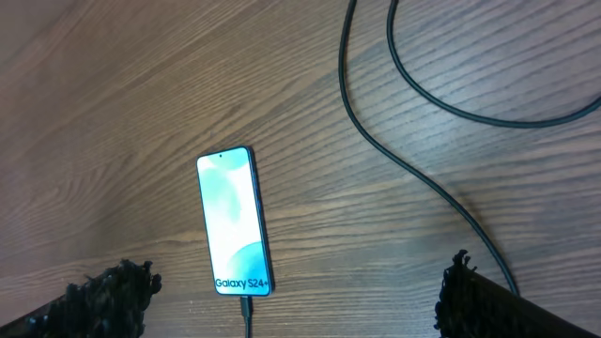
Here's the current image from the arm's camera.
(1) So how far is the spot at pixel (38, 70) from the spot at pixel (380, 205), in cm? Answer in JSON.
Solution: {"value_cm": 58.6}
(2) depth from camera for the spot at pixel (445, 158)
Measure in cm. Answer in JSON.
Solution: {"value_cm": 24.9}
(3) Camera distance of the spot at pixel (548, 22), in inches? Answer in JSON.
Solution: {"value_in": 8.6}
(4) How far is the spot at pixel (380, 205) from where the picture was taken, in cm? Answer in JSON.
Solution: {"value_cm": 27.1}
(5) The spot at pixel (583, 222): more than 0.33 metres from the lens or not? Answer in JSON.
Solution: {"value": false}
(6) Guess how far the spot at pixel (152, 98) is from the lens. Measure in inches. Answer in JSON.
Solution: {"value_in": 15.3}
